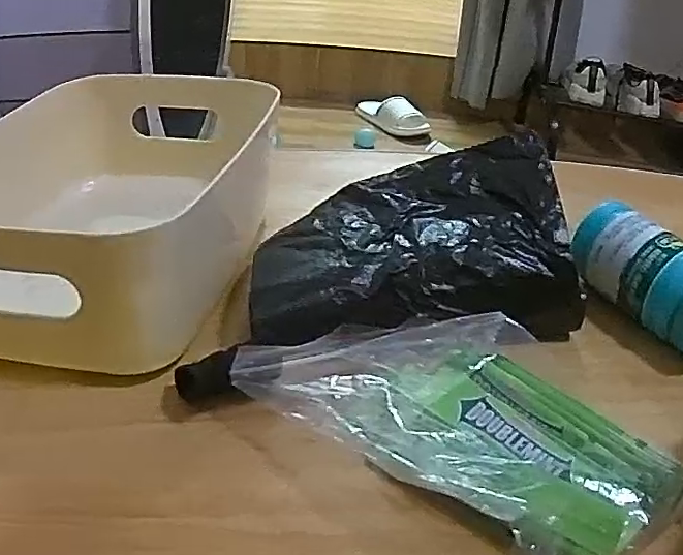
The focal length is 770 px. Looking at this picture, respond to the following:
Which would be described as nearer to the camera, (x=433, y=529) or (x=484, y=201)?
(x=433, y=529)

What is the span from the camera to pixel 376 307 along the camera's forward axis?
318mm

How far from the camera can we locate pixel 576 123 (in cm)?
214.4

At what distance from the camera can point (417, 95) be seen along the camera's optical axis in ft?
7.12

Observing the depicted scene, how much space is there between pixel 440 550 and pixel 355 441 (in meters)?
0.05

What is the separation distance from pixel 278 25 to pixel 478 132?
756 millimetres

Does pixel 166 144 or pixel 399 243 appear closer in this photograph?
pixel 399 243

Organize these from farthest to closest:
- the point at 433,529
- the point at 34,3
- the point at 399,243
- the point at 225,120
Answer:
the point at 34,3, the point at 225,120, the point at 399,243, the point at 433,529

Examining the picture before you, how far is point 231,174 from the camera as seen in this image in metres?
0.32

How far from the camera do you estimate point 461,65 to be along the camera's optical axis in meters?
2.06

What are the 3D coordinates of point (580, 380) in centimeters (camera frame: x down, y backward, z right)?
(4.3, -32.3, 10.4)

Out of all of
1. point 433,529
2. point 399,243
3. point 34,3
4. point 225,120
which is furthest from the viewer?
point 34,3

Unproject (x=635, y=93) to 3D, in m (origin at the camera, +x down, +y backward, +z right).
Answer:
(-0.493, -1.838, 0.738)

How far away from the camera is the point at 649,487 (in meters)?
0.24

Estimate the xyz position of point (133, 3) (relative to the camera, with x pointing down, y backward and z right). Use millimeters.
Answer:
(-389, -1004, -287)

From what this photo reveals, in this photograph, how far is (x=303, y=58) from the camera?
215.7 cm

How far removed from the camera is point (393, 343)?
301 millimetres

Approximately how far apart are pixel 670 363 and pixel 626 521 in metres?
0.13

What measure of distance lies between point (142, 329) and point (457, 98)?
195.4 cm

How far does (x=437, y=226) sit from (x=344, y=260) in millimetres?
45

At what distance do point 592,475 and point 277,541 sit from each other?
0.11 m

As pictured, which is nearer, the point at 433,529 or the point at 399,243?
the point at 433,529

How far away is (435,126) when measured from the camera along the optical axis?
6.750 feet
